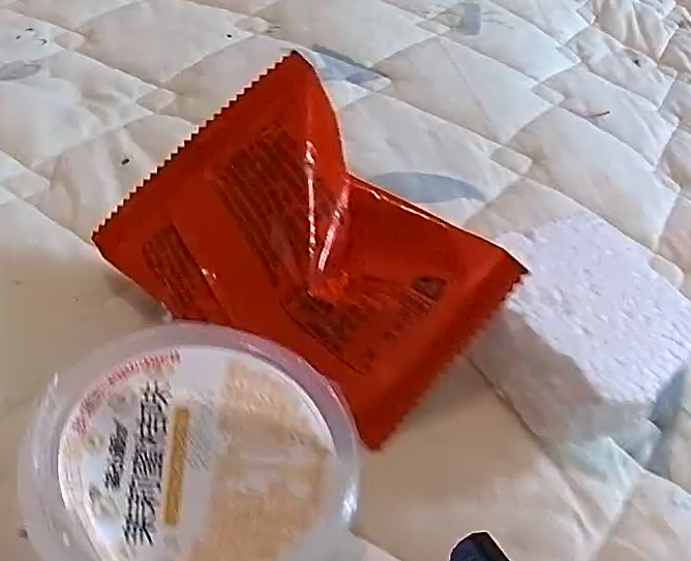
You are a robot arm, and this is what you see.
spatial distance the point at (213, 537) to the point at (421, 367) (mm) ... 67
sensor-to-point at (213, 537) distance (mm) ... 116
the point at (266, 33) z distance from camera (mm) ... 312
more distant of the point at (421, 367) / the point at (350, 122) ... point at (350, 122)
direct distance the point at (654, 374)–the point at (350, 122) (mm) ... 161
